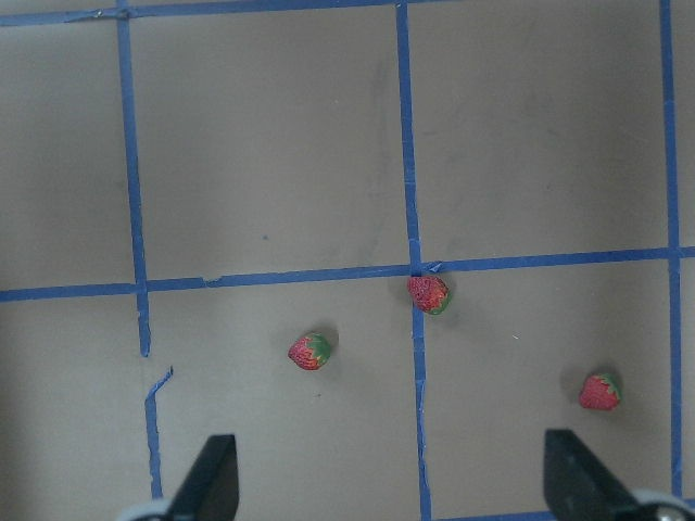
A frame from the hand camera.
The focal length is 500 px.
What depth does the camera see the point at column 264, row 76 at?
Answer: 43.4 centimeters
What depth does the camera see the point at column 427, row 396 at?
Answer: 45.6 centimeters
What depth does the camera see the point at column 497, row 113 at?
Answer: 44.1 centimeters
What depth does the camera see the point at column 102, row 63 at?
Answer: 42.9 centimeters
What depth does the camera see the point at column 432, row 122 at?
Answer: 44.0 centimeters
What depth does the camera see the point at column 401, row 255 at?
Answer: 44.7 centimeters
